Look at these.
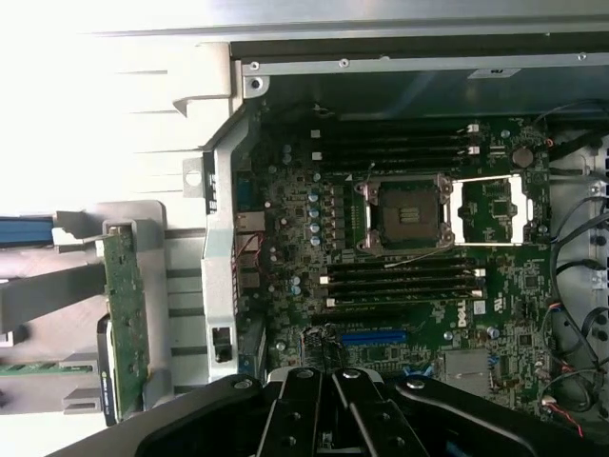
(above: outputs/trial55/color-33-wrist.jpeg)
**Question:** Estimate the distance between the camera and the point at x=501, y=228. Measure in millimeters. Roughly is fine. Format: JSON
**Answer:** {"estimate_mm": 363}

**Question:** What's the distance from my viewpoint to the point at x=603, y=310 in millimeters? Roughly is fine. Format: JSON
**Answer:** {"estimate_mm": 365}

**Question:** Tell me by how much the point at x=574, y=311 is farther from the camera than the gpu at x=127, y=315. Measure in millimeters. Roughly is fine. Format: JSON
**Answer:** {"estimate_mm": 64}

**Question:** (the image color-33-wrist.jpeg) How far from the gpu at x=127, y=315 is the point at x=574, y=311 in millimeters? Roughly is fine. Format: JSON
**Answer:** {"estimate_mm": 430}

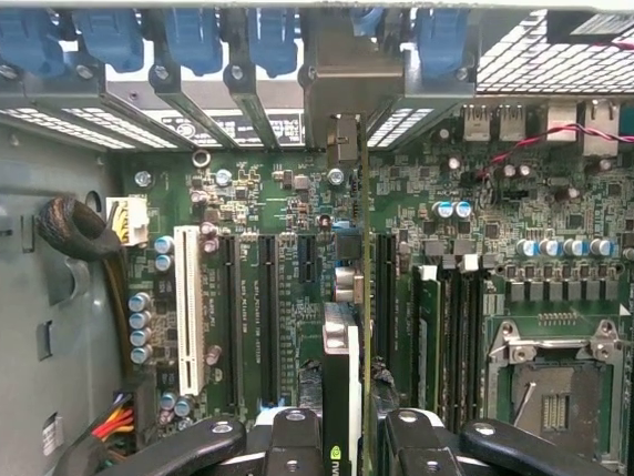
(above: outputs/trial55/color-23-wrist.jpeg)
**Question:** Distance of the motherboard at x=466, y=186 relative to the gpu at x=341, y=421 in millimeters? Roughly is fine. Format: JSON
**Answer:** {"estimate_mm": 148}

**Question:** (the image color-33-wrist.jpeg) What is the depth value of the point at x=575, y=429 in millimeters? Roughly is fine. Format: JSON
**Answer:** {"estimate_mm": 360}

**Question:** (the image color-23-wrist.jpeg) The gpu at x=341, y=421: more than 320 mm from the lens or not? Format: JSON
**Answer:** {"estimate": false}

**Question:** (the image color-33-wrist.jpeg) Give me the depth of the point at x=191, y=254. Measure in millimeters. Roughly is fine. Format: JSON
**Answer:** {"estimate_mm": 375}

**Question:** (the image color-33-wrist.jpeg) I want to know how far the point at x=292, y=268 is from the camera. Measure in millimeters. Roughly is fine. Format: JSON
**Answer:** {"estimate_mm": 358}

